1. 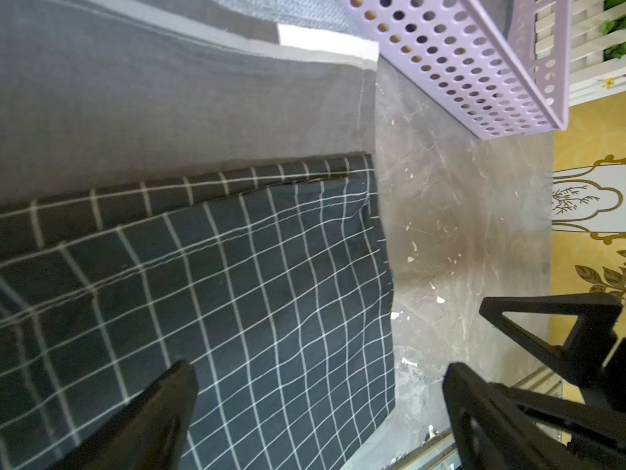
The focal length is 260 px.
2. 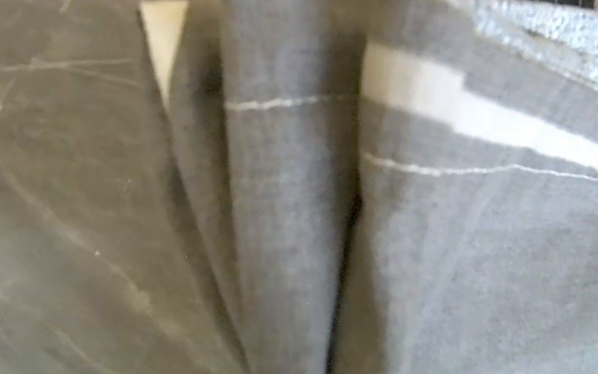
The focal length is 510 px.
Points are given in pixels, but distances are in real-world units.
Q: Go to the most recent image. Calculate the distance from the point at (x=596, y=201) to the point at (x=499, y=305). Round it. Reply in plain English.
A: Straight-line distance, the point at (x=596, y=201) to the point at (x=499, y=305): 5 cm.
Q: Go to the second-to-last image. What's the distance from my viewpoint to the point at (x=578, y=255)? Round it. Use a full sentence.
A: In camera coordinates, the point at (x=578, y=255) has a depth of 54 cm.
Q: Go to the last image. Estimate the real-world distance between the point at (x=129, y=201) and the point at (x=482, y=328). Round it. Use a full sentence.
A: The point at (x=129, y=201) and the point at (x=482, y=328) are 16 cm apart.
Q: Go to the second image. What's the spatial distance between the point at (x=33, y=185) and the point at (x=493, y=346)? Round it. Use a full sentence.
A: Measured point to point, the point at (x=33, y=185) and the point at (x=493, y=346) are 18 cm apart.
